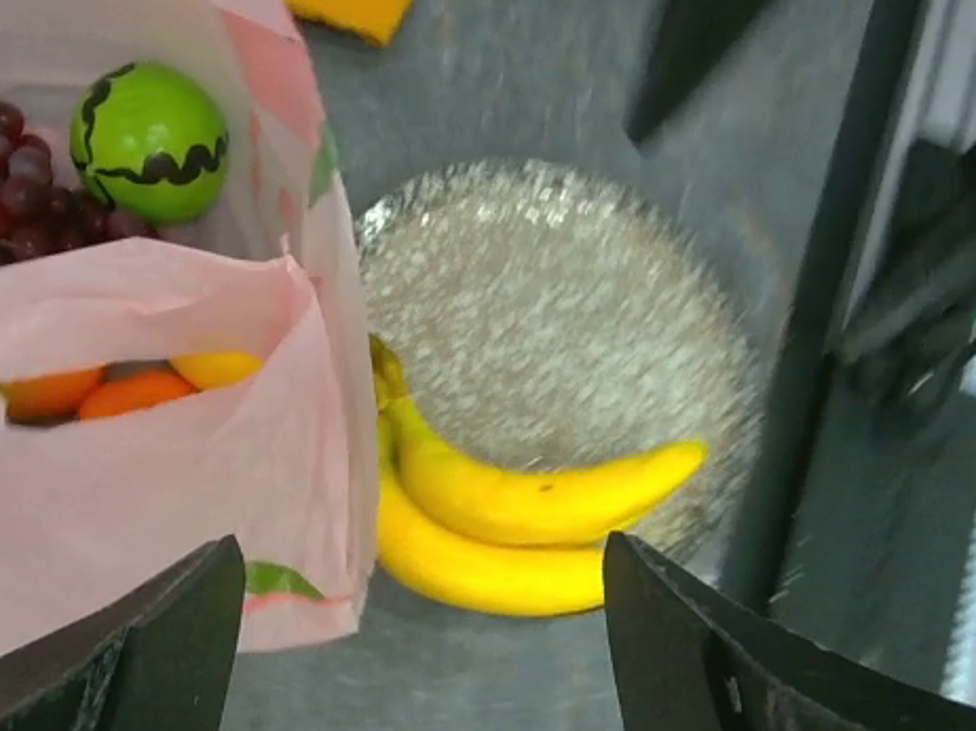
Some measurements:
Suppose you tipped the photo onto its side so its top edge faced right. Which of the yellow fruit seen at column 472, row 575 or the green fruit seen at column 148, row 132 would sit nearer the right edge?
the green fruit

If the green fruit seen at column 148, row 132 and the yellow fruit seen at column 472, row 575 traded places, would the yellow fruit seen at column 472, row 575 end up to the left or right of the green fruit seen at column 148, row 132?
left

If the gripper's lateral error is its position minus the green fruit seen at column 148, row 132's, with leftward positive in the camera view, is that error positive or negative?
negative

